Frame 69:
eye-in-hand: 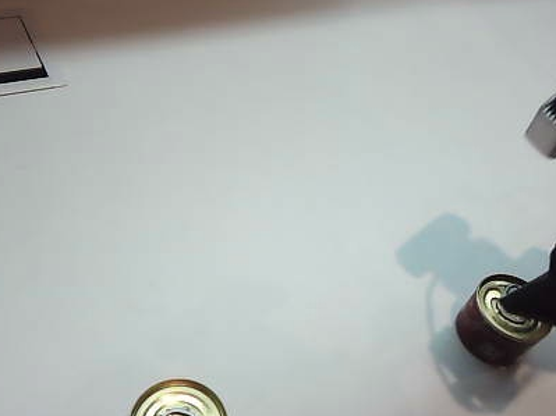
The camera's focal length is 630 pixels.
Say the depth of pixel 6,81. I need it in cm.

The distance between the lens and pixel 6,81 is 54.2 cm.

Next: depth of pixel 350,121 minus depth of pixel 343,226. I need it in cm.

The distance from the camera to pixel 350,121 minus the distance to pixel 343,226 comes out to 8.9 cm.

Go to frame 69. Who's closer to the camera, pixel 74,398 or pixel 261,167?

Checking pixel 74,398 against pixel 261,167, the one with less depth is pixel 74,398.

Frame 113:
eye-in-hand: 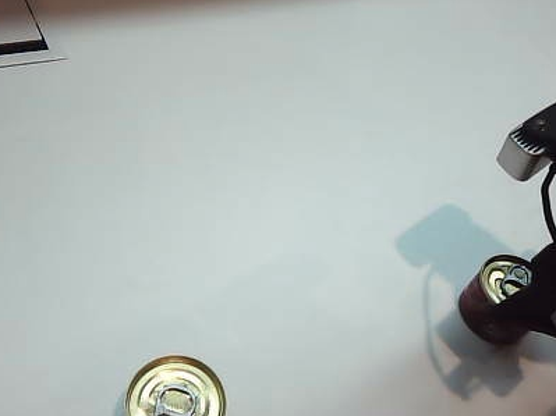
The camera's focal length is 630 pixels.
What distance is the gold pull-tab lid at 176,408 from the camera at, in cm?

The gold pull-tab lid at 176,408 has a depth from the camera of 33.3 cm.

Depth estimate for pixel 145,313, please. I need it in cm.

In camera coordinates, pixel 145,313 has a depth of 40.9 cm.

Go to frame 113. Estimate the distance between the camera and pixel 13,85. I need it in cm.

From the lens, pixel 13,85 is about 51.3 cm away.

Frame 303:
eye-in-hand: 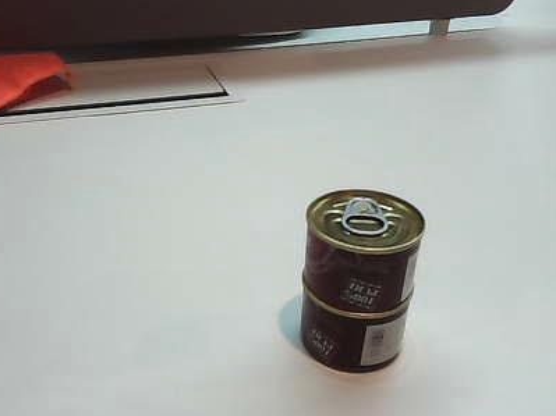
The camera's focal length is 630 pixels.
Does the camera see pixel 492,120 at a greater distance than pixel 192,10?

no

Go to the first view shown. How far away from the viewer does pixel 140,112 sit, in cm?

Pixel 140,112 sits 55.1 cm from the camera.

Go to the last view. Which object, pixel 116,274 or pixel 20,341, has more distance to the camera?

Out of pixel 116,274 and pixel 20,341, the one further from the camera is pixel 116,274.

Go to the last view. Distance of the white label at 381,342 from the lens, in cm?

The camera sees the white label at 381,342 at a depth of 30.0 cm.

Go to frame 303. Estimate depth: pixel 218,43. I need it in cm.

Looking through the camera, pixel 218,43 is about 76.9 cm away.

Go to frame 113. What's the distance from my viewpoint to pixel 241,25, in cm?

The depth of pixel 241,25 is 63.4 cm.

